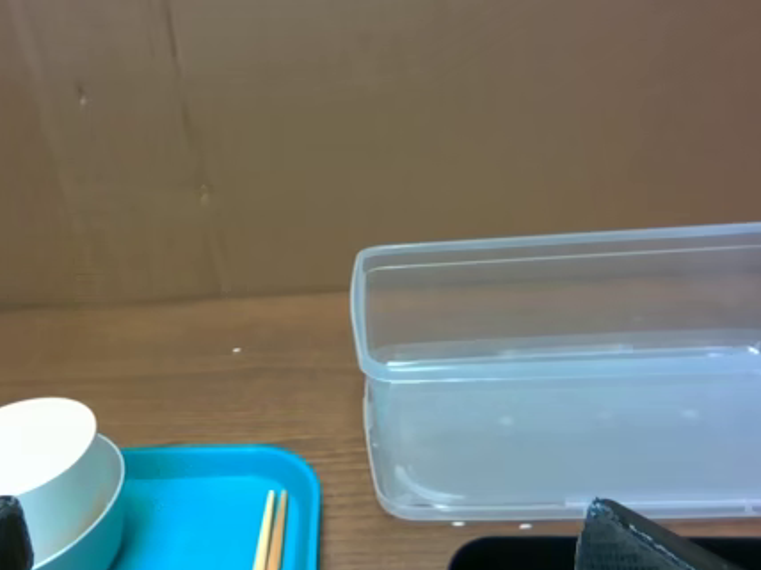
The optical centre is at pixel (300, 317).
Prompt: What is the camera-relative position of the white cup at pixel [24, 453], in inches, with the axes x forward, y left, z up?
Response: (11.3, 5.4, -2.7)

